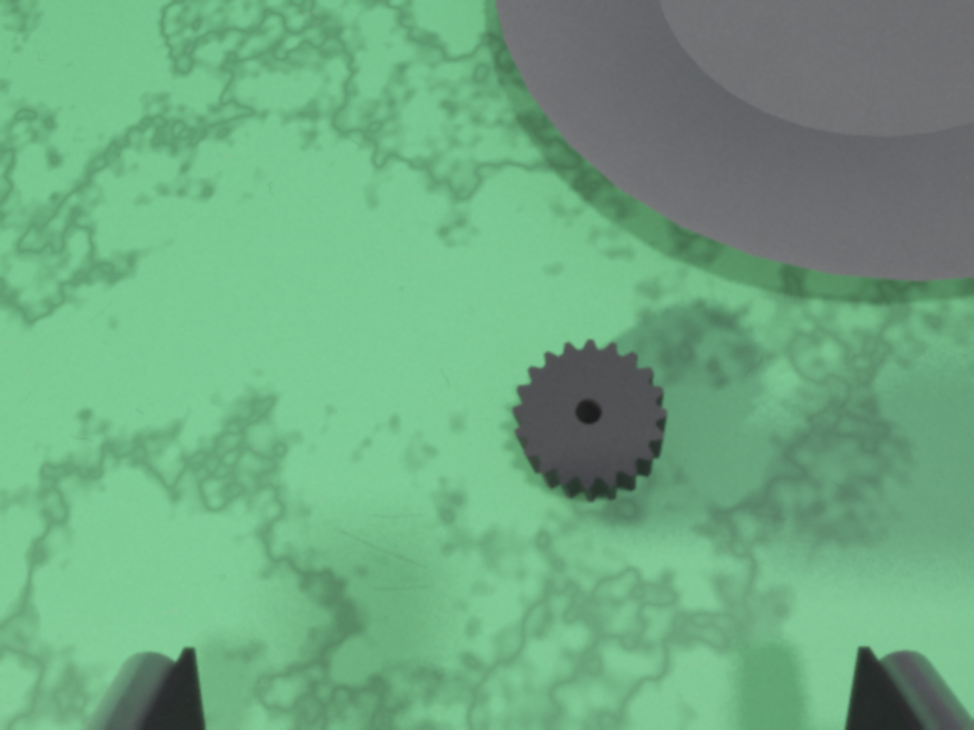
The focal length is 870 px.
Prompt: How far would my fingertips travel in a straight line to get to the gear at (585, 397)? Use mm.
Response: 65 mm, roughly.

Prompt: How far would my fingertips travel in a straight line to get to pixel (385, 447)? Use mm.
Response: 81 mm, roughly.

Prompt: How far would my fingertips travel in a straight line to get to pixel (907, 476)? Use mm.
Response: 99 mm, roughly.

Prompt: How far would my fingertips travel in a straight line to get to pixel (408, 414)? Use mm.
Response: 84 mm, roughly.

